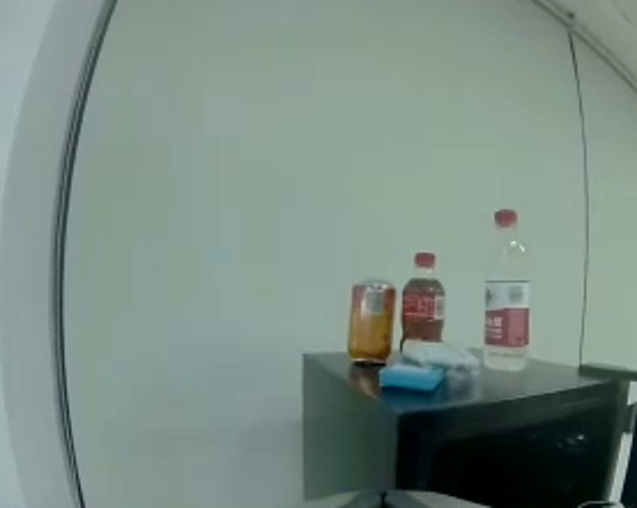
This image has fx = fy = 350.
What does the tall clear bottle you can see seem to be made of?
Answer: Clear plastic
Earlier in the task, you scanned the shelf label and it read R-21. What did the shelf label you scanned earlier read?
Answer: R-21
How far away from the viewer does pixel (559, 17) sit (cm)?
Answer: 130.9 cm
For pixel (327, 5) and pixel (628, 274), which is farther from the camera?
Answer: pixel (628, 274)
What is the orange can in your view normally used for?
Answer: Holding a drink
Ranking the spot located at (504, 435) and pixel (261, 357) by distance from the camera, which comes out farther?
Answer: pixel (261, 357)
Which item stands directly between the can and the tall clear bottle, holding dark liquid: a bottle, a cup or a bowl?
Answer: Bottle
